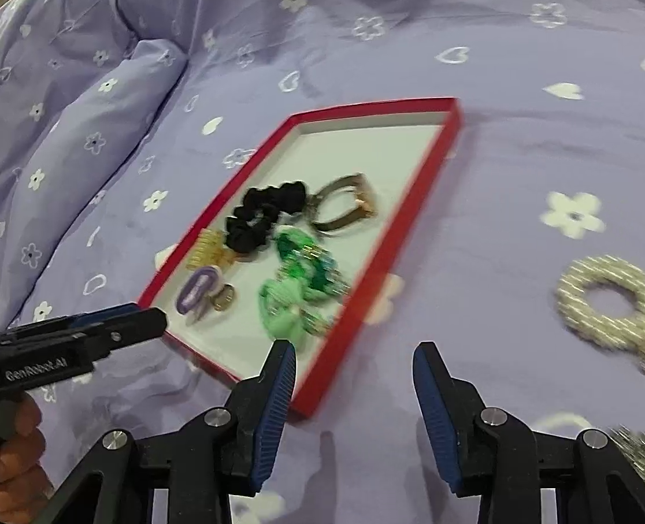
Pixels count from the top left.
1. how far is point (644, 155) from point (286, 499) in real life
about 329 millimeters
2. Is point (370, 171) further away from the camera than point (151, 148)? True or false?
false
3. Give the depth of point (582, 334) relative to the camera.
about 144 millimeters
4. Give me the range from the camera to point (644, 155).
about 177 millimeters
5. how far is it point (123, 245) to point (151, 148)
about 265 millimeters
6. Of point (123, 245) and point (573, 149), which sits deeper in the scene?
point (123, 245)
